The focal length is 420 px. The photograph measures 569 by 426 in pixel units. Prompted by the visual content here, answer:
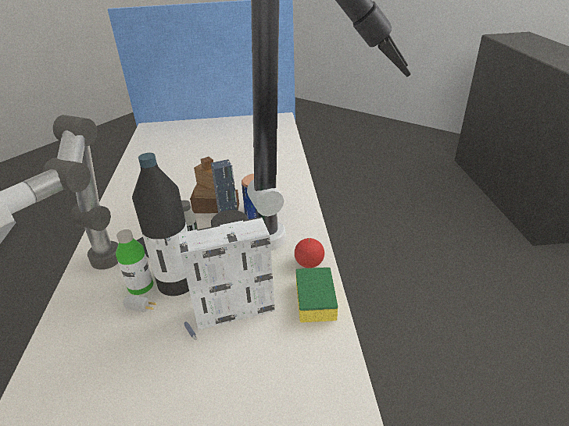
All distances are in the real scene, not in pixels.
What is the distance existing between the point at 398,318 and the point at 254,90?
1189 millimetres

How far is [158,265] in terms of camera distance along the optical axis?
0.848 metres

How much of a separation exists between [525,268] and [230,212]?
1561 millimetres

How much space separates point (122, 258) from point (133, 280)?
60 millimetres

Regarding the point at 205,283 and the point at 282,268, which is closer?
the point at 205,283

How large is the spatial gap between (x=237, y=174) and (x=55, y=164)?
623 millimetres

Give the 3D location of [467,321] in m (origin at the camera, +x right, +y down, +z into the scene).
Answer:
(0.714, 0.422, 1.647)

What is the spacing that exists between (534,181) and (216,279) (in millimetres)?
1762

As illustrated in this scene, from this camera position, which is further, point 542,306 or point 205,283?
point 542,306

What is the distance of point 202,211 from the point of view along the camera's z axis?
1.144 m

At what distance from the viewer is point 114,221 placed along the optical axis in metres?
1.129

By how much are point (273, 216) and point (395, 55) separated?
1.422 ft

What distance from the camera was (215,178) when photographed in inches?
39.18

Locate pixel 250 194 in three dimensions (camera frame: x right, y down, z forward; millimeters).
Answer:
(-78, -42, 961)

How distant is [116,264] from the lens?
3.212ft

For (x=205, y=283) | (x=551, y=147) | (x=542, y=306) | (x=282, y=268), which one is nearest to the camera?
(x=205, y=283)

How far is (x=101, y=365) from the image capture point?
29.80 inches

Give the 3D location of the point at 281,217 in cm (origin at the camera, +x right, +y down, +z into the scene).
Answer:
(-0.8, 1.1, 112.0)

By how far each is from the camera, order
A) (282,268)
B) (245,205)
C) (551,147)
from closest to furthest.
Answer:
(282,268) → (245,205) → (551,147)

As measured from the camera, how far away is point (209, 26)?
1.519 metres

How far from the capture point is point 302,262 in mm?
925

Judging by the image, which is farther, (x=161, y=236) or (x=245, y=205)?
(x=245, y=205)

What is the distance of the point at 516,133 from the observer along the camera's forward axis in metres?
2.052
